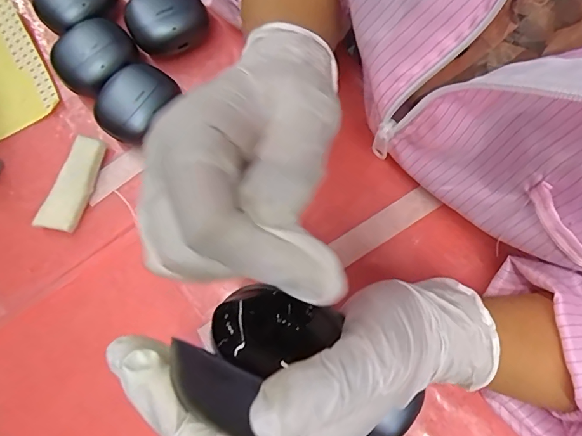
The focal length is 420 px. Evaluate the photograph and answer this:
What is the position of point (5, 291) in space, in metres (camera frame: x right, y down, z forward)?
(-0.190, 0.049, 0.300)

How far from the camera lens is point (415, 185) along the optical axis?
291mm

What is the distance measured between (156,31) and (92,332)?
8.42 inches

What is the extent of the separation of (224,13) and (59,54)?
4.76 inches

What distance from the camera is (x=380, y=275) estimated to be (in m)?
0.275

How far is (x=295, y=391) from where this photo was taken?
121 mm

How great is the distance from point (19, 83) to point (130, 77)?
0.345ft

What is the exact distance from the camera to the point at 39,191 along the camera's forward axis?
0.321m

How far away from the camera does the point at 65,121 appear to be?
33.1 cm

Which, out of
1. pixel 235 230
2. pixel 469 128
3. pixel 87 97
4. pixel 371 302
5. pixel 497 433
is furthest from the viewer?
pixel 87 97

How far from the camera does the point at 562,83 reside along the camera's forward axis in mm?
133

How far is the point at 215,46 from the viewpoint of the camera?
33.4 cm

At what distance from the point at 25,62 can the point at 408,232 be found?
0.317 m

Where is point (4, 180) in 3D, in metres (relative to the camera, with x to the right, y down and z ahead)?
(-0.206, -0.027, 0.324)

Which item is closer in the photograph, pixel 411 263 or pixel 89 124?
pixel 411 263

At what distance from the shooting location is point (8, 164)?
0.327 m

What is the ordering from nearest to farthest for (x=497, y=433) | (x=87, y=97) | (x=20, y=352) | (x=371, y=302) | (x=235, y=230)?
(x=235, y=230)
(x=371, y=302)
(x=497, y=433)
(x=20, y=352)
(x=87, y=97)

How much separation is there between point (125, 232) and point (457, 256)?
0.750ft

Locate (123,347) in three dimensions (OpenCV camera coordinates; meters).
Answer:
(-0.066, 0.052, 0.174)

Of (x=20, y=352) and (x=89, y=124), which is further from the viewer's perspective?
(x=89, y=124)

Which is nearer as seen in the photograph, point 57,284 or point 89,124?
point 57,284

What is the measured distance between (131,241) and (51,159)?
0.094 m

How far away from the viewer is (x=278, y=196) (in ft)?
0.455
